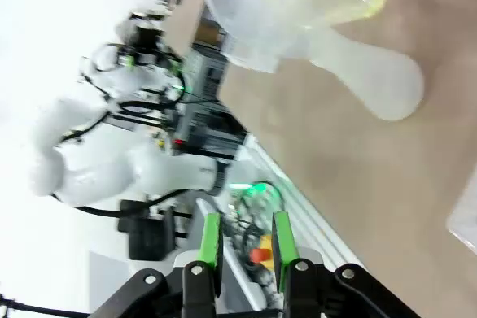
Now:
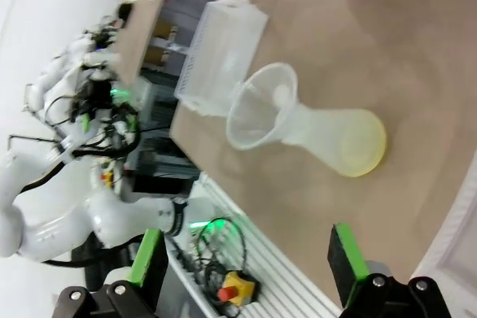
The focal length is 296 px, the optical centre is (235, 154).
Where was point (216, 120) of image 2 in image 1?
[262, 79]
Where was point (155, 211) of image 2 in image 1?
[197, 167]
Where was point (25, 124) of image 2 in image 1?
[79, 98]
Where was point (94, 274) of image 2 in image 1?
[137, 244]
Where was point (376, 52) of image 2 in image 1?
[414, 1]
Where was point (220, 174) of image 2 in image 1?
[263, 130]
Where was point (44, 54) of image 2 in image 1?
[99, 31]
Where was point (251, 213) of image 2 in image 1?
[290, 166]
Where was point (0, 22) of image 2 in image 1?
out of view
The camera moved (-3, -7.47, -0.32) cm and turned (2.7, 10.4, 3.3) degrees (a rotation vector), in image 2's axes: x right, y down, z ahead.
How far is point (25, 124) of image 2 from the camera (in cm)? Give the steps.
In image 1: (79, 98)
Lens distortion: too large to triangulate
Depth by eye ≈ 301.8 cm
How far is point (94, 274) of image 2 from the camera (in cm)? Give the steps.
In image 1: (137, 244)
Lens distortion: too large to triangulate
Depth by eye ≈ 224.6 cm
